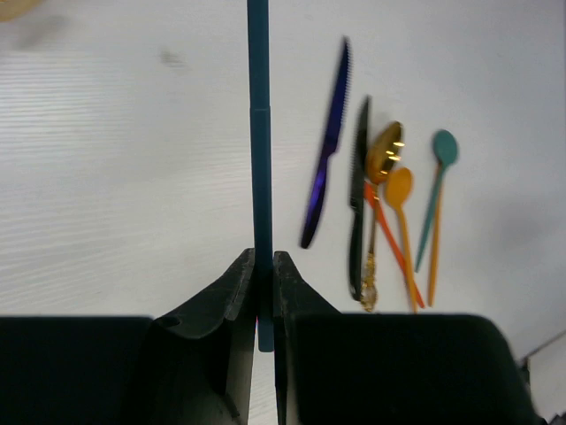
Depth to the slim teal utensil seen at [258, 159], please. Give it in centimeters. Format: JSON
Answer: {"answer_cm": 11.2}
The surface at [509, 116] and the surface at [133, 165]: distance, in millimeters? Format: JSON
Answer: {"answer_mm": 494}
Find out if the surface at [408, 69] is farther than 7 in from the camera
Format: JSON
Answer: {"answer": true}
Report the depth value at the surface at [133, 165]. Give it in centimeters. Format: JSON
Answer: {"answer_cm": 26.4}
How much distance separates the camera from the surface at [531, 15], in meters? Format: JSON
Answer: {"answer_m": 0.487}
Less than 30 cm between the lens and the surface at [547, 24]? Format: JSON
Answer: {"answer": false}
